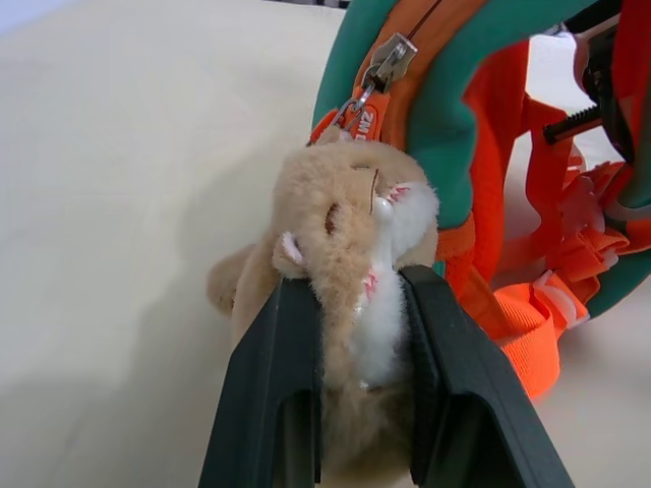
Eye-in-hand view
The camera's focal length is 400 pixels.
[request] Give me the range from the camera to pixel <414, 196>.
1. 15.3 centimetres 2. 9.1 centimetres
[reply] 2.
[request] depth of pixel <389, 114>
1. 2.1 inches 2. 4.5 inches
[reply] 2.
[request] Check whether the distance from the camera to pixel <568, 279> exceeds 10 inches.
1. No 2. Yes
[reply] 1.
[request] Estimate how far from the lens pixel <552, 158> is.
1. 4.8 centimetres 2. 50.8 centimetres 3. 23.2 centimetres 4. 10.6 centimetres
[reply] 3.
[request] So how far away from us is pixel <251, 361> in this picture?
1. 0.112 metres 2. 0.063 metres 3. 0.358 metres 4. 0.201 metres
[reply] 2.
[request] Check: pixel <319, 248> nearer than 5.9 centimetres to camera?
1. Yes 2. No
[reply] 2.
